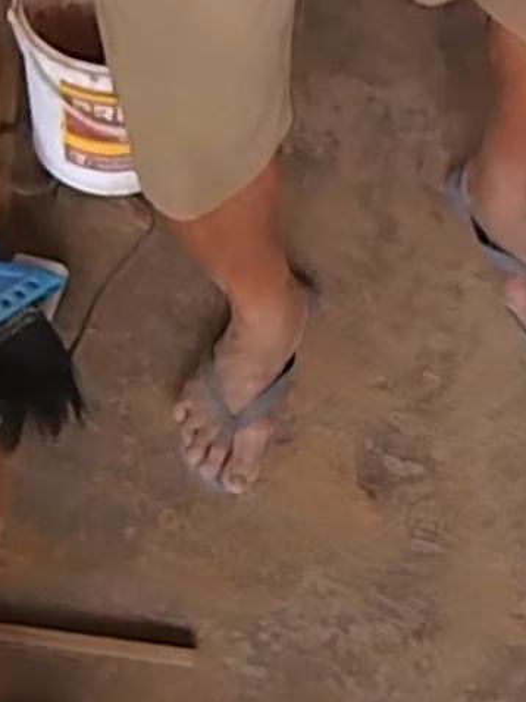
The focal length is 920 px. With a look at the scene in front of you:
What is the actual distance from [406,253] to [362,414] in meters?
0.212

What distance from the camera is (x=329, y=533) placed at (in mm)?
908

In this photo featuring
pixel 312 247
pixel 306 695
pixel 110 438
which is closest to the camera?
pixel 306 695

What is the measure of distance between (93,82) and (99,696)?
593mm

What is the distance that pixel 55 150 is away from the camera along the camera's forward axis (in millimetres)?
1038

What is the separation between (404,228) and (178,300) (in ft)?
0.913

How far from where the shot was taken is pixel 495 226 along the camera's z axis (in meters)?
1.006

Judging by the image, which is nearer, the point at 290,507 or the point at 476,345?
the point at 290,507

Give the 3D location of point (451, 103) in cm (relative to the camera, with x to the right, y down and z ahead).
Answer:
(24.4, -31.8, 119.7)

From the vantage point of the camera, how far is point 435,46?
3.970ft

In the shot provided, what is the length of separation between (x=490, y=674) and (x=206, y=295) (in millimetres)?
505

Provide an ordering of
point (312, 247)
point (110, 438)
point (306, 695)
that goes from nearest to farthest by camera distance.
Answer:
point (306, 695)
point (110, 438)
point (312, 247)

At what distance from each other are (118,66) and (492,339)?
1.970 feet

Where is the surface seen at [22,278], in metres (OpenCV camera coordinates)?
(-0.241, -0.072, 0.937)

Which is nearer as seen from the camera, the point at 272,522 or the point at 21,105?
the point at 272,522

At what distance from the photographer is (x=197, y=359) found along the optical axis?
3.212ft

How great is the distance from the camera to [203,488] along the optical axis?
3.069ft

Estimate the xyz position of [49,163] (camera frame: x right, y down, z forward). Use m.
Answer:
(-0.242, -0.212, 1.066)

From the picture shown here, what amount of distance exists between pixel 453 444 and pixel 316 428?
0.471 feet

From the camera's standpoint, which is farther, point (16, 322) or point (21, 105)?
point (21, 105)

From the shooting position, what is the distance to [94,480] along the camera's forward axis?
94.1 cm

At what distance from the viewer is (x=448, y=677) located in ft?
2.786

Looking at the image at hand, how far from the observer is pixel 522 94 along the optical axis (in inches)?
32.29
